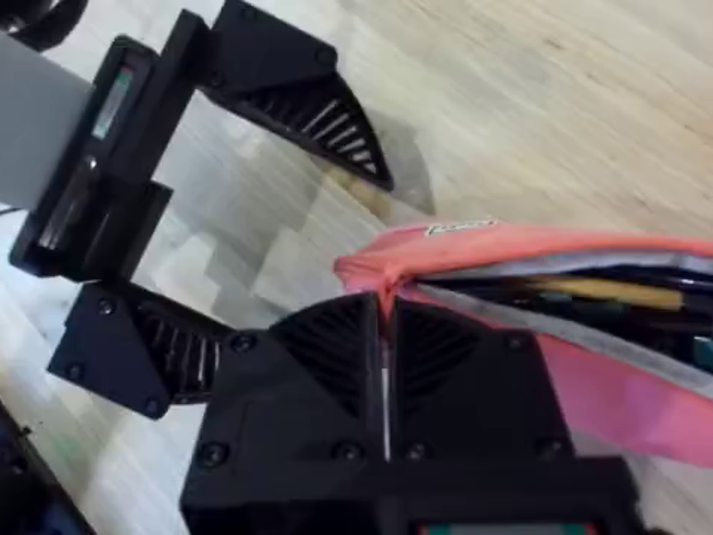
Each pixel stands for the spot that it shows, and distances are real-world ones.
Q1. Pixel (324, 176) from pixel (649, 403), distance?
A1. 22.5 cm

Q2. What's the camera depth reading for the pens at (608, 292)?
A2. 25.1 cm

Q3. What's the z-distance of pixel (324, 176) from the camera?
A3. 35.2 cm

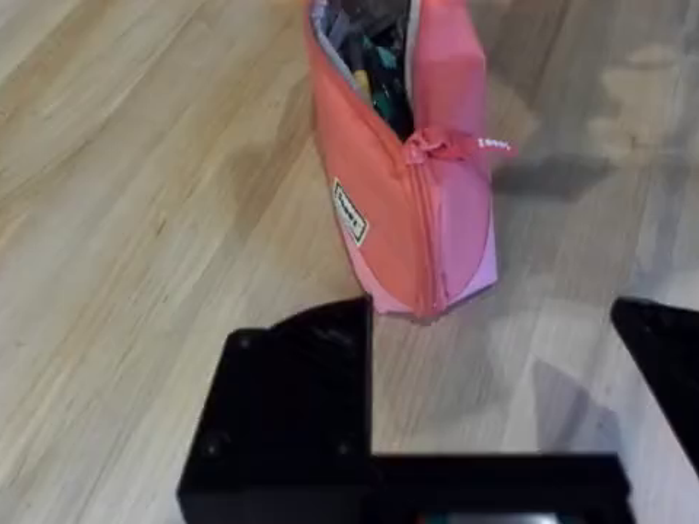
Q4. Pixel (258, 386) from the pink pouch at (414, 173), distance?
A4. 13.7 cm

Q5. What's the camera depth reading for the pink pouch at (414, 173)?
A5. 24.5 cm

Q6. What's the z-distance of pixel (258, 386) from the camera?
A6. 14.2 cm

